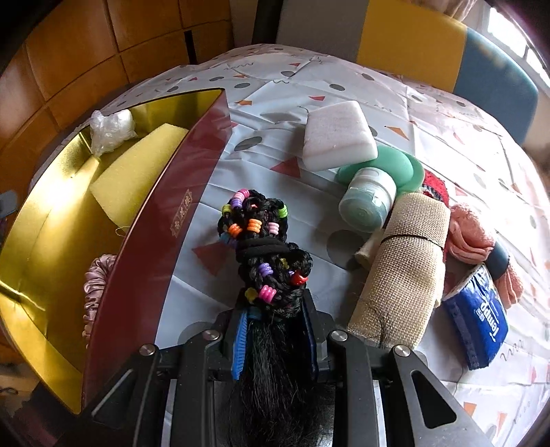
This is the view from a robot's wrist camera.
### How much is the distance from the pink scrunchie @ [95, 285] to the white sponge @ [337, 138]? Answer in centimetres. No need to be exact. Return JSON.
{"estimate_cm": 21}

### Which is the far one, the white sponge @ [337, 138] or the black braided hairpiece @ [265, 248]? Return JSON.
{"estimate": "white sponge"}

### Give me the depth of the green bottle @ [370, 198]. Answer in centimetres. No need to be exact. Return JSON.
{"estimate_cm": 12}

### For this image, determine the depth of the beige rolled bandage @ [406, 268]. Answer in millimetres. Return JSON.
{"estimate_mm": 99}

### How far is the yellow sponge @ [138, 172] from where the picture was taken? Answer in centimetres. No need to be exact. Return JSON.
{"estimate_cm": 13}

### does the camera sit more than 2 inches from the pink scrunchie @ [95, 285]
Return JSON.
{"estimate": true}

